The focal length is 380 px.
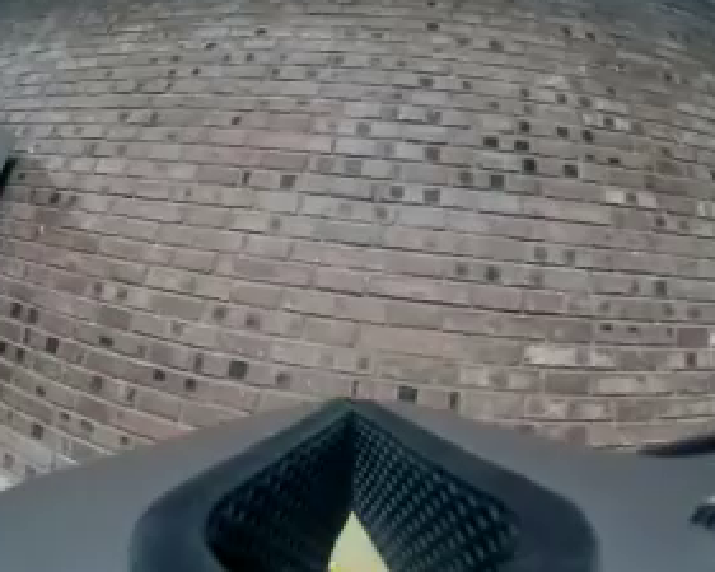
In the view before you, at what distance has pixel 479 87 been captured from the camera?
0.971m

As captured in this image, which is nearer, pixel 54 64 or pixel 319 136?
pixel 319 136

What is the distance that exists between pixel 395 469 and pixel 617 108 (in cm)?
127.7

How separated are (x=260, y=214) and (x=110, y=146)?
22.19 inches

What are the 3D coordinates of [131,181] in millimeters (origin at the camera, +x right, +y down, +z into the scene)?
(-642, -279, 958)

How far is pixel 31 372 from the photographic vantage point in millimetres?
864

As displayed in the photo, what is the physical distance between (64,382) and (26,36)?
1523mm

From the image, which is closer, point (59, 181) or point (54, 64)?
point (59, 181)

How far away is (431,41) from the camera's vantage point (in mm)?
1011

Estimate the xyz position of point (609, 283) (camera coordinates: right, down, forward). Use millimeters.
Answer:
(615, 10, 854)

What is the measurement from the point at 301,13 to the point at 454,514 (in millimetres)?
1371

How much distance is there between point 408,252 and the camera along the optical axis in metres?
0.890

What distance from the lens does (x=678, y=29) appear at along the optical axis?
1.004 meters

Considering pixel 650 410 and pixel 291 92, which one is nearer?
pixel 650 410

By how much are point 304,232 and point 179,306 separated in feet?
1.161

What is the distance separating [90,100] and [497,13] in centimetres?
140.8

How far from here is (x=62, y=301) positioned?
2.950 ft

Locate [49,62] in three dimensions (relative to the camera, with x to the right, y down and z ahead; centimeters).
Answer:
(-121.5, -83.1, 108.4)

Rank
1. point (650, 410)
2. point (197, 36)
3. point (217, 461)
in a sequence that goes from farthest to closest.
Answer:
1. point (197, 36)
2. point (650, 410)
3. point (217, 461)

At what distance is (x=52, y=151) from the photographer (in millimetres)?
995

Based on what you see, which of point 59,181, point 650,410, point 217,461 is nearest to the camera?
point 217,461

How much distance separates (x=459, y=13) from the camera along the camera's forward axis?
1033 millimetres

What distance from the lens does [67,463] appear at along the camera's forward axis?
81.8cm
